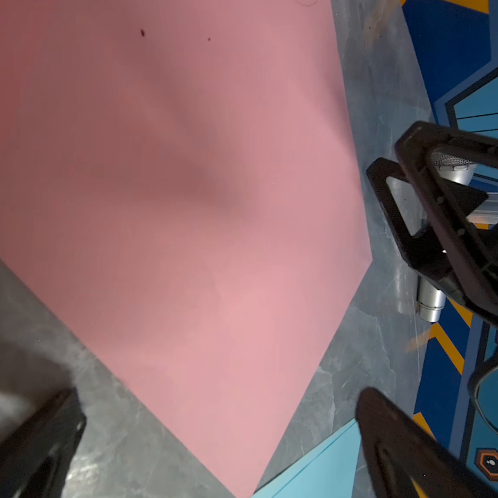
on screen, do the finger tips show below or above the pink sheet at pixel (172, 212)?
below
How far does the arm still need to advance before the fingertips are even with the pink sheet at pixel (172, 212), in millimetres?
46 millimetres
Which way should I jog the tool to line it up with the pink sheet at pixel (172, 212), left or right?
left
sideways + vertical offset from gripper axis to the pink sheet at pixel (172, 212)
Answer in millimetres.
19 millimetres to the left, then 45 millimetres up
